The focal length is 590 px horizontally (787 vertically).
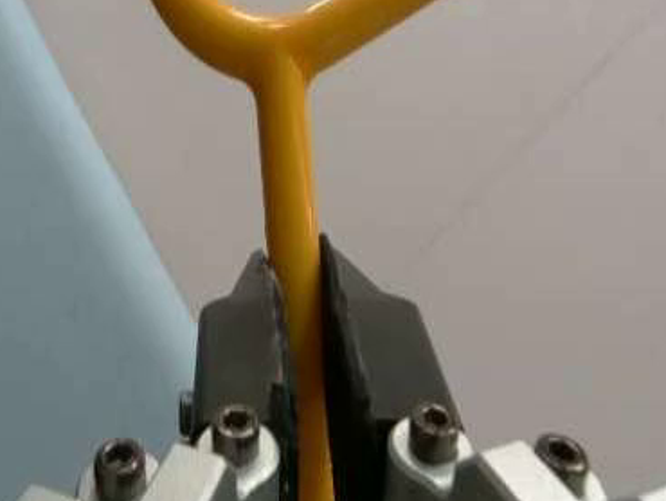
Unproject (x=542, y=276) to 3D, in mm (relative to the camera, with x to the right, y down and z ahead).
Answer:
(216, 22, 654)

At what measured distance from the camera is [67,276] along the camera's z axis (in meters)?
0.553

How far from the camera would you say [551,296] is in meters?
0.647

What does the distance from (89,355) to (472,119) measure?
0.468 metres

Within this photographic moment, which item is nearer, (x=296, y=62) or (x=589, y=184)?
(x=296, y=62)

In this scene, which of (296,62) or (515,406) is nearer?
(296,62)

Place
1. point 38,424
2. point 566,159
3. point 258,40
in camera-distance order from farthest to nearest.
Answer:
point 566,159, point 38,424, point 258,40

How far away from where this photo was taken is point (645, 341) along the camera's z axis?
0.626 m

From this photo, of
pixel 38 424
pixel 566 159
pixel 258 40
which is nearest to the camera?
pixel 258 40

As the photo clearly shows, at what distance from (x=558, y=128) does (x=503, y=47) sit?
0.320 feet

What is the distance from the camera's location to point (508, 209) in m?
0.677

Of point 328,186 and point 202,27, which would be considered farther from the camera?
point 328,186

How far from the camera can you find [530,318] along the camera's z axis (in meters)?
0.642

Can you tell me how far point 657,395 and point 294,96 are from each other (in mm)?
596

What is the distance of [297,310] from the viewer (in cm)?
12.1

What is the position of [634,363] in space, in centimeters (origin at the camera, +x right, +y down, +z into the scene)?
(29.2, 8.4, 62.1)

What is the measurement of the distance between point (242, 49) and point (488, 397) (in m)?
0.551

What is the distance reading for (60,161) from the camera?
1.996 feet

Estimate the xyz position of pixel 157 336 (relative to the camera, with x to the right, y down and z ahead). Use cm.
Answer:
(-16.9, 6.1, 54.3)

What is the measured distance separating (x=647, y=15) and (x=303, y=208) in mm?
723

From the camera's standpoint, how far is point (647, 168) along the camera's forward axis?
67.6 cm

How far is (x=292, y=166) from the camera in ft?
0.404

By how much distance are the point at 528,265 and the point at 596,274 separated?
0.065 m
